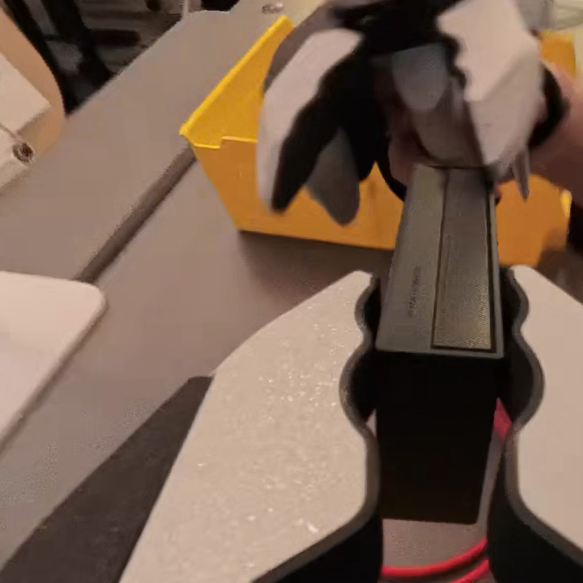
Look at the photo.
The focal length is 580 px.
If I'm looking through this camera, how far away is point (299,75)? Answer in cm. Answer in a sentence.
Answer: Measured from the camera, point (299,75) is 21.4 centimetres away.
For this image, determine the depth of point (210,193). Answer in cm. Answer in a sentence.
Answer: The camera is separated from point (210,193) by 59.3 centimetres.
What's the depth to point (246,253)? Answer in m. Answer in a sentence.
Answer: The distance between the lens and point (246,253) is 0.521 metres.
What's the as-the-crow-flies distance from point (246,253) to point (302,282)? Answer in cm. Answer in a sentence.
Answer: The real-world distance between point (246,253) and point (302,282) is approximately 6.4 centimetres.
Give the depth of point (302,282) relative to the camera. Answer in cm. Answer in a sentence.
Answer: The depth of point (302,282) is 48.3 centimetres.
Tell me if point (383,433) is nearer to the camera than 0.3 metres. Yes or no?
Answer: yes
